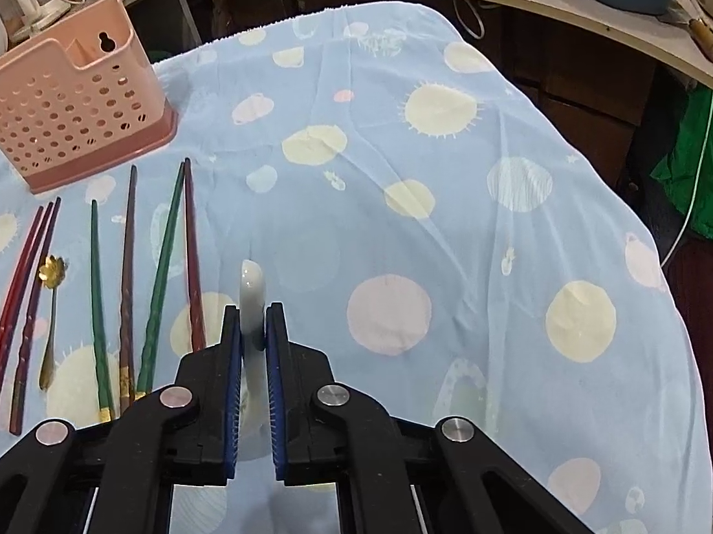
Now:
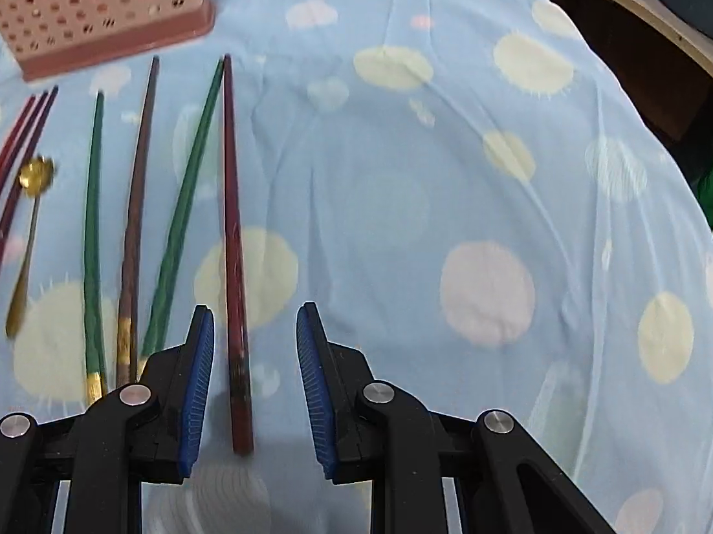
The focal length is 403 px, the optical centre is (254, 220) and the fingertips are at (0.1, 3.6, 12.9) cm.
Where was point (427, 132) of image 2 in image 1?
[339, 194]
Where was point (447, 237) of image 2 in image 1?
[354, 276]
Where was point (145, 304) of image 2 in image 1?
[137, 355]
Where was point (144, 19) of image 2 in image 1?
[119, 136]
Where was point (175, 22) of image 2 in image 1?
[143, 134]
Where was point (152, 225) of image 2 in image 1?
[139, 298]
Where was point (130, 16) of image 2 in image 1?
[107, 134]
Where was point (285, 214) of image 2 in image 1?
[231, 279]
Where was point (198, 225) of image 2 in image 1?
[171, 295]
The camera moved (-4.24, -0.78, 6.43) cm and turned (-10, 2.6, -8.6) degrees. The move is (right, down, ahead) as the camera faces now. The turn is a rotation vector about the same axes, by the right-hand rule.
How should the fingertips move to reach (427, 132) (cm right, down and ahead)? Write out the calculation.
Match in image 1: (339, 194)
Lens distortion: too large to triangulate
Estimated depth ≈ 19.9 cm
Right of the camera ≈ 9.3 cm
Down from the camera ≈ -4.8 cm
From the fingertips = (right, down, depth) − fingertips = (9.3, -4.8, 19.9) − (0.1, 3.6, 12.9) = (9.2, -8.4, 7.0) cm
Between the fingers? no
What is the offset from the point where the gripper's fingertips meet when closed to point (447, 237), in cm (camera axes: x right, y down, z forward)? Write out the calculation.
Match in image 1: (354, 276)
Lens distortion: too large to triangulate
Estimated depth ≈ 16.7 cm
Right of the camera ≈ 8.7 cm
Down from the camera ≈ 0.8 cm
From the fingertips = (right, down, depth) − fingertips = (8.7, 0.8, 16.7) − (0.1, 3.6, 12.9) = (8.6, -2.8, 3.8) cm
Between the fingers? no
